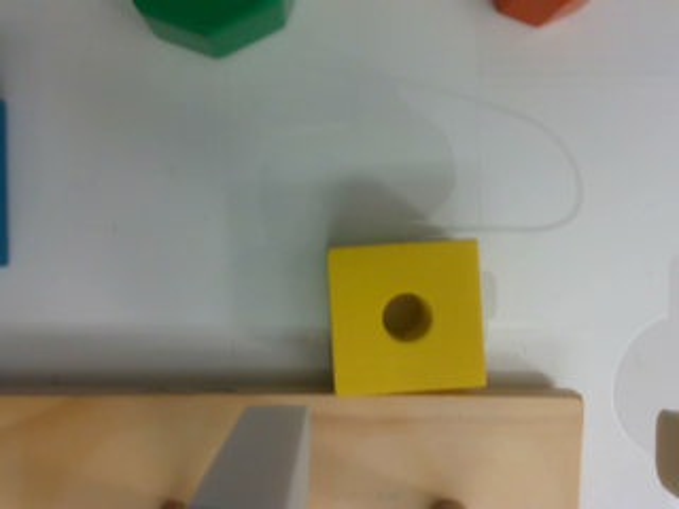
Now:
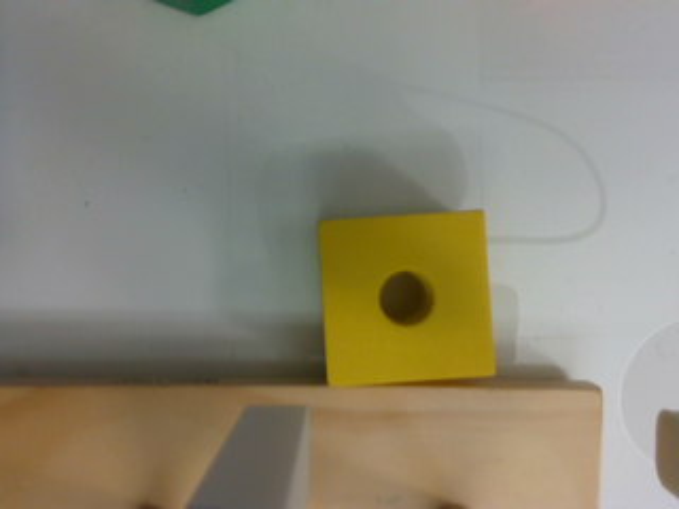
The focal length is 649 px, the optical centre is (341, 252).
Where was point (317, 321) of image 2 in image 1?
[324, 335]
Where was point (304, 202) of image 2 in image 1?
[313, 225]
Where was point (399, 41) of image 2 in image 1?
[401, 78]
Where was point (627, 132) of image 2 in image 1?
[608, 162]
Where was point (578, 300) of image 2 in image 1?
[562, 314]
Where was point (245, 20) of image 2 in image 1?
[259, 58]
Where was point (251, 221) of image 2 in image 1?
[264, 243]
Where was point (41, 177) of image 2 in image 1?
[72, 202]
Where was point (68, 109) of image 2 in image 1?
[97, 140]
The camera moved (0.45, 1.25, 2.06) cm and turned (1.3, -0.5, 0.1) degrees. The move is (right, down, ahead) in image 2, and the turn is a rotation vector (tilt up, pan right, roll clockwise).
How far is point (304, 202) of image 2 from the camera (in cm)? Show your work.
Same point in image 1: (313, 225)
Lens distortion: small
Corrected for the turn = (313, 225) rotated by (-1.3, 0.5, -0.1) degrees = (319, 240)
Disparity in y = 240 - 202 = 38 px
Pixels from centre = 240 - 252 = -12 px
Depth = (focal length × move down - pixels from centre × move ahead) / disparity = (649 × 1.25 - (-12) × 2.06) / 38 = (811.25 - (-24.72)) / 38 = 835.97 / 38 = 22.0 cm
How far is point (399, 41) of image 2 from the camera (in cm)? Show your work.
Same point in image 1: (401, 78)
Lens distortion: small
Corrected for the turn = (401, 78) rotated by (-1.3, 0.5, -0.1) degrees = (406, 93)
Disparity in y = 93 - 41 = 52 px
Pixels from centre = 93 - 252 = -159 px
Depth = (focal length × move down - pixels from centre × move ahead) / disparity = (649 × 1.25 - (-159) × 2.06) / 52 = (811.25 - (-327.54)) / 52 = 1138.79 / 52 = 21.9 cm
